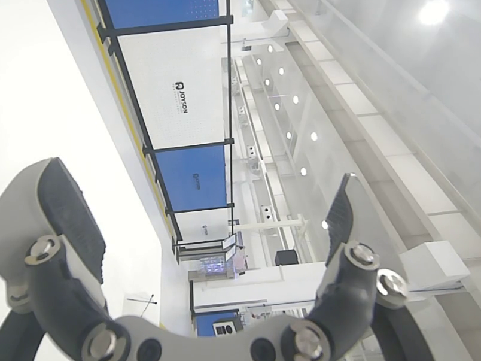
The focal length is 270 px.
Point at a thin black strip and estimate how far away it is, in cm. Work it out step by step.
Pixel: (219, 21)
Endpoints: (106, 34), (233, 19)
Size in pixels = sqrt((233 - 106)^2 + (34 - 19)^2) = 128 px
Real size ≈ 105.0 cm
Depth = focal length * real size / size in pixels = 270 * 105.0 / 128 = 221.5 cm
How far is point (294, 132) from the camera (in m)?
6.978
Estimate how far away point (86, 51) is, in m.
1.952
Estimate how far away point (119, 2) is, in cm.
207.7
